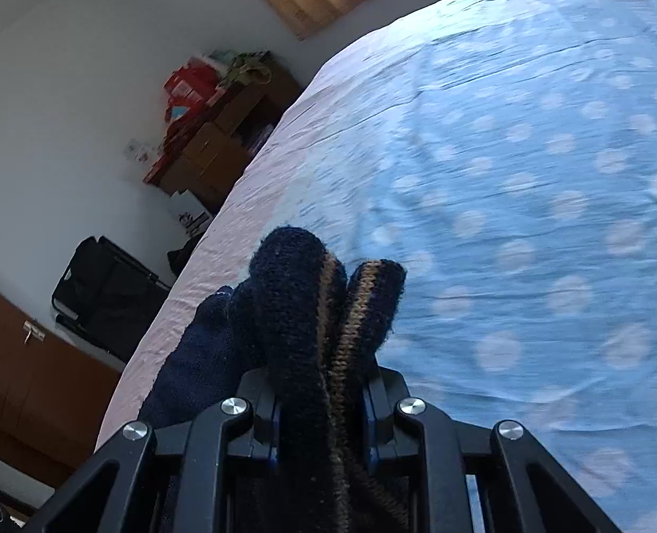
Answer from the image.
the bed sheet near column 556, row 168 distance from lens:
21.5 centimetres
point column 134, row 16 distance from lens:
169.1 centimetres
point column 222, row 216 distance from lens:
72.3 centimetres
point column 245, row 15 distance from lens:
175.4 centimetres
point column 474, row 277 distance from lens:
22.4 centimetres
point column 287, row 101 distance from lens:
207.2 centimetres
